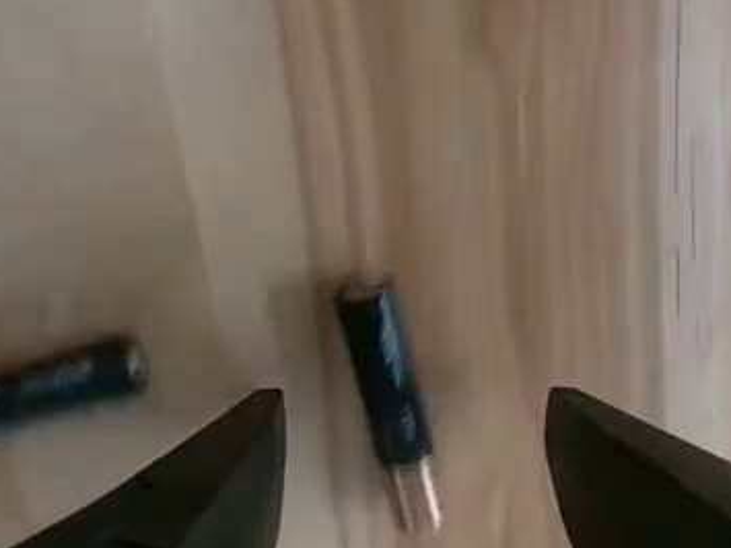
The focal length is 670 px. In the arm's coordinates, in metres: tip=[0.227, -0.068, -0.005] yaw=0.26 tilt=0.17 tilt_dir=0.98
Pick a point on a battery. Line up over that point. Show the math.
Battery: pixel (371, 314)
Going straight down, the gripper lands at: (412, 405)
Error right in the image: about -0.007 m
Error up in the image: about 0.016 m
Image right, in the arm's axes = (cos(yaw), sin(yaw)) = (cos(0.26), sin(0.26)) = (0.966, 0.257)
Image up, in the arm's axes = (-sin(yaw), cos(yaw)) = (-0.257, 0.966)
Move = error right * image right + error up * image up = -0.007 * (0.966, 0.257) + 0.016 * (-0.257, 0.966) = (-0.011, 0.014) m
Goal = tip + move = (0.227, -0.068) + (-0.011, 0.014) = (0.216, -0.054) m
Length of the move = sqrt((-0.011)^2 + 0.014^2) = 0.018 m
Lined up already (within 0.02 m)? 0.018 < 0.02, so yes
